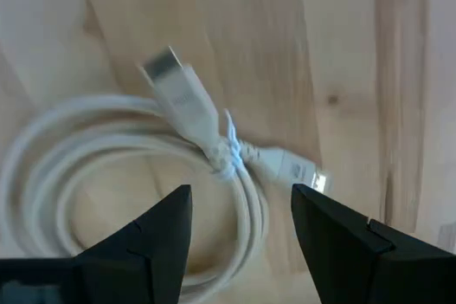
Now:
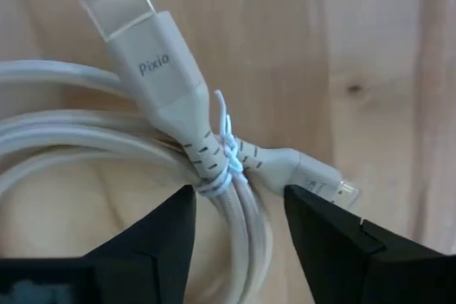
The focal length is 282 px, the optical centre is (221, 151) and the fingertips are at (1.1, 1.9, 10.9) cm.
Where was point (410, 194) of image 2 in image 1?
[379, 178]
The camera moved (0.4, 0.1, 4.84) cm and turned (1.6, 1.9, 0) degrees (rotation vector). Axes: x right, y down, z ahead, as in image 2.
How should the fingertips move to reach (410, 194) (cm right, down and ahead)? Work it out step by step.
In image 1: (379, 178)
Lens distortion: small
Without the rotation = (379, 178) rotated by (-1.6, -1.9, 0) degrees = (367, 185)
Parallax in x = 367 - 410 = -43 px
Pixels from centre = 367 - 221 = 146 px
Depth = (focal length * move right - pixels from centre * move ahead) / parallax = (282 * 0.4 - 146 * 4.84) / (-43) = (112.8 - 706.64) / (-43) = -593.84 / (-43) = 13.8 cm
Right of the camera ~ 9.4 cm
Down from the camera ~ 2.1 cm
Offset = (right, down, depth) - fingertips = (9.4, 2.1, 13.8) - (1.1, 1.9, 10.9) = (8.3, 0.2, 2.9) cm
Is that point where the fingertips would close? no
